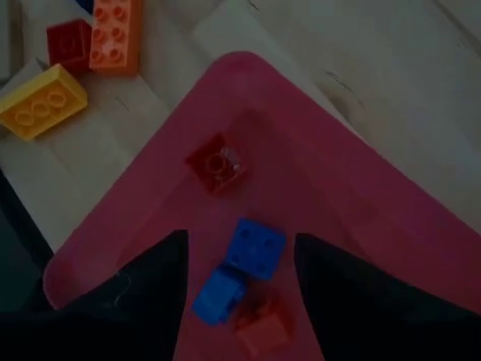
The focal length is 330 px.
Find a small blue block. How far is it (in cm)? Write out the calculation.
Position in the image: (257, 245)
Edge pixels: (232, 240), (279, 259)
Span in the image = √((279 − 232)² + (259 − 240)²) = 51 px
Real span ≈ 3.3 cm
Depth = focal length × real span ÷ span in the image = 330 × 3.3 ÷ 51 = 21.4 cm
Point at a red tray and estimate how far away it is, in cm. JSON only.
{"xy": [320, 188], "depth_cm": 22.8}
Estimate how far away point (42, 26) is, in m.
0.286
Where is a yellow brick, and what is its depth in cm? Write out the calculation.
Position in the image: (50, 97)
Edge pixels: (4, 125), (76, 82)
Span in the image = √((76 − 4)² + (125 − 82)²) = 84 px
Real span ≈ 6.6 cm
Depth = focal length × real span ÷ span in the image = 330 × 6.6 ÷ 84 = 25.9 cm
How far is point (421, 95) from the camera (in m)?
0.215
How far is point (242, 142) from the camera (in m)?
0.241
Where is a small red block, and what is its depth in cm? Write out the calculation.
Position in the image: (69, 35)
Edge pixels: (69, 21), (69, 71)
Span in the image = 71 − 21 = 50 px
Real span ≈ 3.8 cm
Depth = focal length × real span ÷ span in the image = 330 × 3.8 ÷ 50 = 25.1 cm
